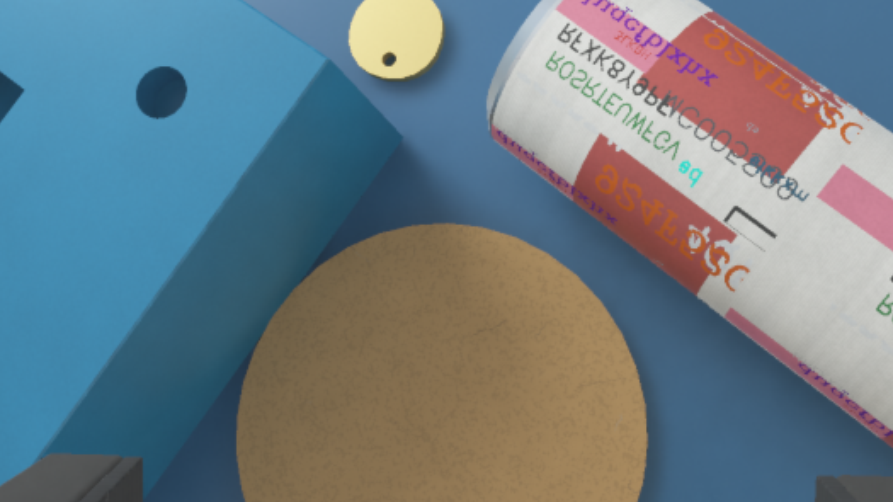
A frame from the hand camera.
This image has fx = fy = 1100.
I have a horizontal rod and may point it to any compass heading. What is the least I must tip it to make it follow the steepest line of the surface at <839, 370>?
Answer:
58 degrees.
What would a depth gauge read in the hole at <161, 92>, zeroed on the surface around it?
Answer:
9 mm.
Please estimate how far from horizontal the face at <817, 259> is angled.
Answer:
20 degrees.
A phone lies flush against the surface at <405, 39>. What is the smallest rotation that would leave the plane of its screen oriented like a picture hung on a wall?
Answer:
90 degrees.
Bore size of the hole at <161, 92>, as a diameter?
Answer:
11 mm.
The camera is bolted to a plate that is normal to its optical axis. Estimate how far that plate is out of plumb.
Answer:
76 degrees.
